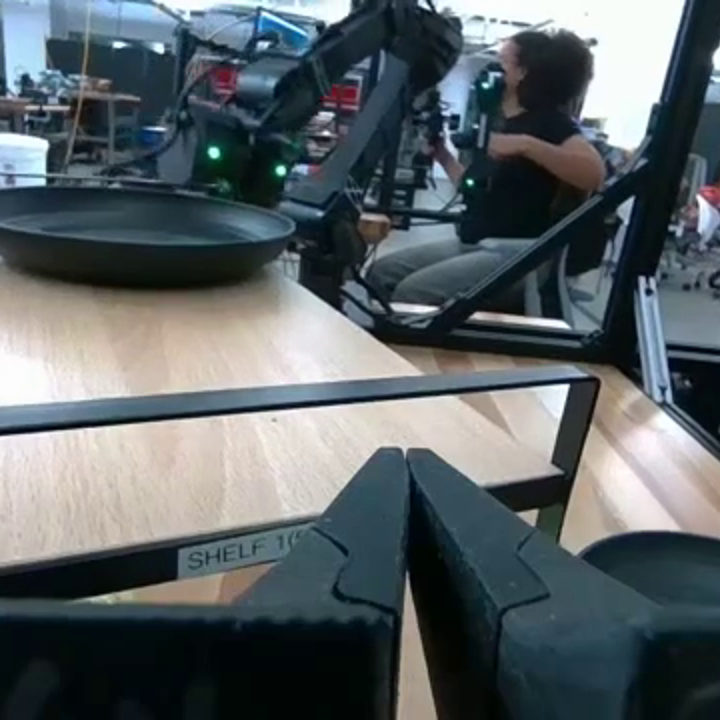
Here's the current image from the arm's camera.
- How far should the end effector advance along its axis to be level with the dark plate at pixel <683, 569> in centimeters?
- 23.2 cm
- Alignment to the dark plate at pixel <683, 569>, two components please: lateral and vertical. Give it in centimeters.
- Right by 19.1 cm and down by 19.5 cm
